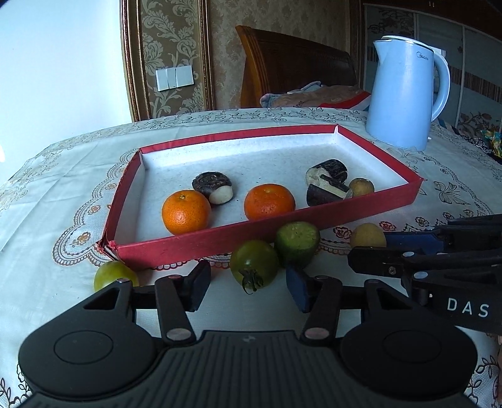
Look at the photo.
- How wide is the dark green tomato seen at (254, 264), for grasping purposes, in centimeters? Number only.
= 3.3
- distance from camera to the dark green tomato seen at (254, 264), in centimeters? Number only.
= 14.7
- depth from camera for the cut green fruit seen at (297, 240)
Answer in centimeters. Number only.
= 15.9
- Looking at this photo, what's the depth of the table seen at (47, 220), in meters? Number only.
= 0.224
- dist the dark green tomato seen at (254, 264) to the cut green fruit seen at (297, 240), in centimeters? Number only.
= 3.5
